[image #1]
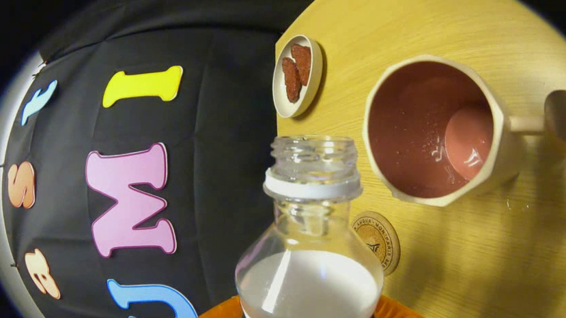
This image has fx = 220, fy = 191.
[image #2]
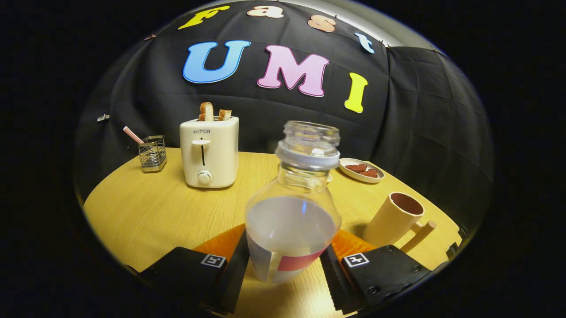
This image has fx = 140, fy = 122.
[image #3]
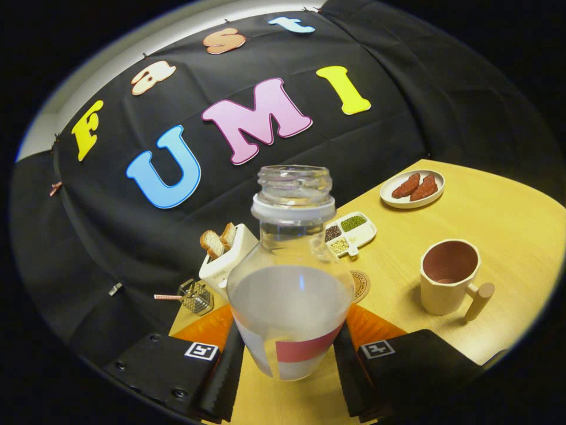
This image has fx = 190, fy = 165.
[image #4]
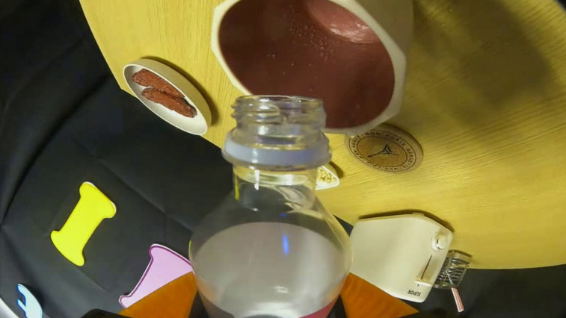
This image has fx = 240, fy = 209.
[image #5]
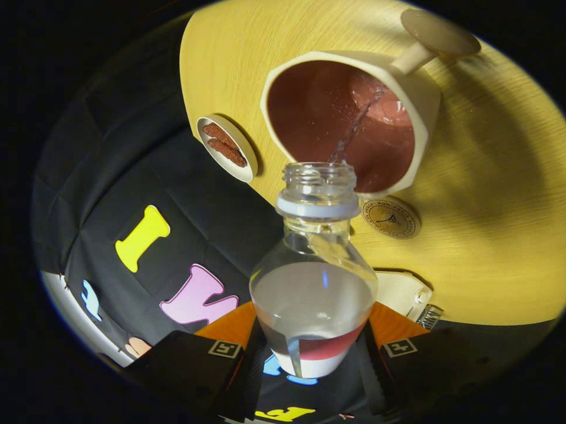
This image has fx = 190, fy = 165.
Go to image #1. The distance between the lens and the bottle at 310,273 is 7.1 cm.
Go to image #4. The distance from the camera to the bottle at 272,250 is 7.8 cm.
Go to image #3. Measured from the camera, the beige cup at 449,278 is 20.0 cm away.
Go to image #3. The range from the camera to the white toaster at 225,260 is 36.1 cm.
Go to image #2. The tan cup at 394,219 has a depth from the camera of 15.8 cm.
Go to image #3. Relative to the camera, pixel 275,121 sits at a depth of 65.6 cm.
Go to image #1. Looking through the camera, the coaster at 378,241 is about 24.4 cm away.
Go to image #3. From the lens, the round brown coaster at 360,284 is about 31.9 cm away.
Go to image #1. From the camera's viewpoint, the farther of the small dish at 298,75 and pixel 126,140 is pixel 126,140.
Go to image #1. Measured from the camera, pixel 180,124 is 64.7 cm away.
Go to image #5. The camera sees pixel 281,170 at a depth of 39.3 cm.
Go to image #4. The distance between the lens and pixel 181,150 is 67.4 cm.
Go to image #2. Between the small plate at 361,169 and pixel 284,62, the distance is 66.9 cm.
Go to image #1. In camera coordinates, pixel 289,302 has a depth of 6.6 cm.
